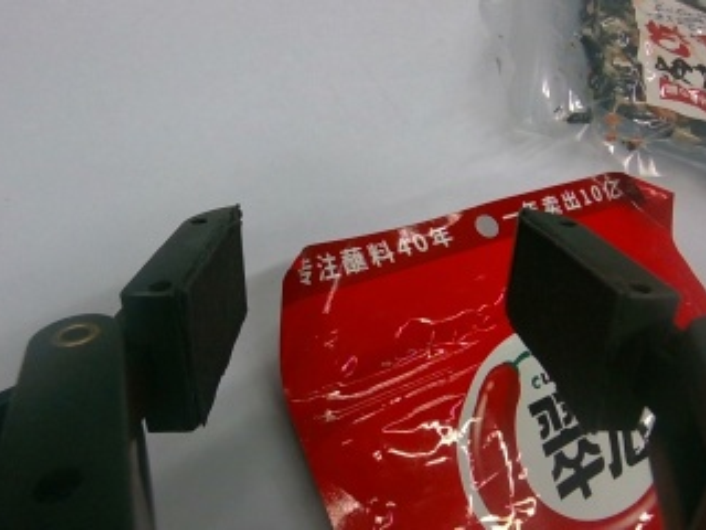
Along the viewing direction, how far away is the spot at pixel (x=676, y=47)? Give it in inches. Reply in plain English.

It's about 9.2 inches away.

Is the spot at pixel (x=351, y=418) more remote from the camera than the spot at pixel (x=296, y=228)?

No.

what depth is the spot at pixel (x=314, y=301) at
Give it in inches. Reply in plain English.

Maybe 4.8 inches.

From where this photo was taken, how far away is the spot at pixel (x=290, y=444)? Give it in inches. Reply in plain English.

Close to 4.7 inches.

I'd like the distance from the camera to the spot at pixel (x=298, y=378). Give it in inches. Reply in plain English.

Roughly 4.6 inches from the viewpoint.

